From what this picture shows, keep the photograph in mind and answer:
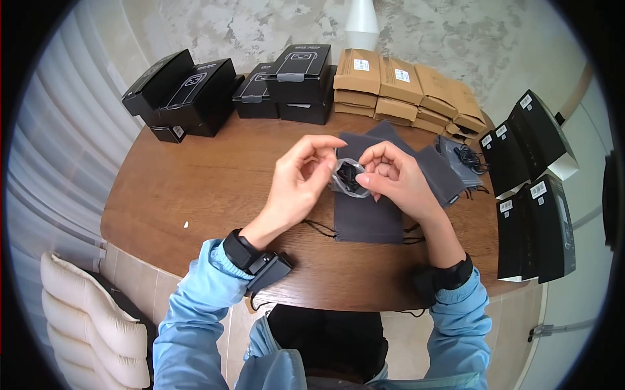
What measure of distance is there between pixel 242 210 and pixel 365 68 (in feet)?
1.179

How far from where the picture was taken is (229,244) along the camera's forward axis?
0.720 ft

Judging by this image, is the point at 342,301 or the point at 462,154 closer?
the point at 342,301

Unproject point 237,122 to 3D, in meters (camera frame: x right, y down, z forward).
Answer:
(-0.179, -0.185, 0.419)

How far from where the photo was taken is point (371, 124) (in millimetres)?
410

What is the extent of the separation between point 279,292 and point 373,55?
504 mm

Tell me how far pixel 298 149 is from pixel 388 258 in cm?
21.3

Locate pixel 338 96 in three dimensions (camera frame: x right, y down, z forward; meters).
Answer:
(0.050, -0.212, 0.363)

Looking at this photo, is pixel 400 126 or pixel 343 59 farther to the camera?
pixel 400 126

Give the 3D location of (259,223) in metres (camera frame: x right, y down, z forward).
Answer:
(-0.062, 0.026, 0.225)

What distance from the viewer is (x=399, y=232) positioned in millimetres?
306

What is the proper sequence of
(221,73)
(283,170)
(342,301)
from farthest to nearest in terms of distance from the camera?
1. (221,73)
2. (342,301)
3. (283,170)

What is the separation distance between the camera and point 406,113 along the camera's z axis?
34.7 centimetres

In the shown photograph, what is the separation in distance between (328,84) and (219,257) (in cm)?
37.3

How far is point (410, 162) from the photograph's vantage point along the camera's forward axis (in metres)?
0.218

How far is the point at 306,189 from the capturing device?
214 mm

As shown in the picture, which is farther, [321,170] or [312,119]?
[312,119]

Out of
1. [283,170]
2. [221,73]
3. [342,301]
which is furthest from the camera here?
[221,73]

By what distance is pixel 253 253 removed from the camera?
0.237 m

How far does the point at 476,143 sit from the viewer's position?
41.3 centimetres

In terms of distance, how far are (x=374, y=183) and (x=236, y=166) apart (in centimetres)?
26.8

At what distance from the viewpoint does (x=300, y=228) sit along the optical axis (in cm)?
31.6

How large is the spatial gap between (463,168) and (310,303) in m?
0.416
